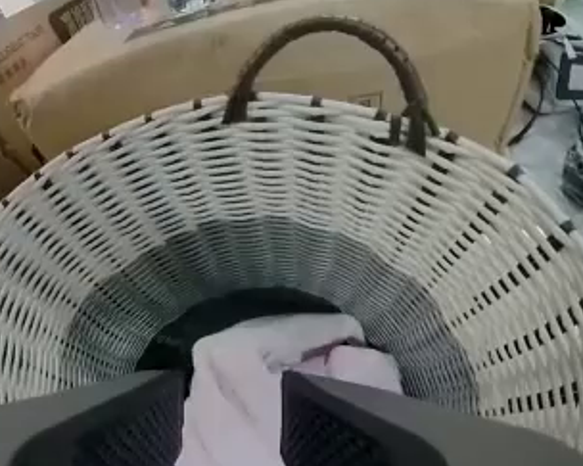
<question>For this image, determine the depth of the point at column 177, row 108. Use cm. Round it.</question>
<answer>19 cm</answer>
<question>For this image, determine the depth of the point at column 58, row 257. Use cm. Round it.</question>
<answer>22 cm</answer>
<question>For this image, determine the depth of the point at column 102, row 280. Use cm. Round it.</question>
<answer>26 cm</answer>
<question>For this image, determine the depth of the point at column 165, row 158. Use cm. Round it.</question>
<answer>22 cm</answer>
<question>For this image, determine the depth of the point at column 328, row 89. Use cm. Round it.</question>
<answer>24 cm</answer>
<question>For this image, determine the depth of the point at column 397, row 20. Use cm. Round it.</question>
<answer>21 cm</answer>
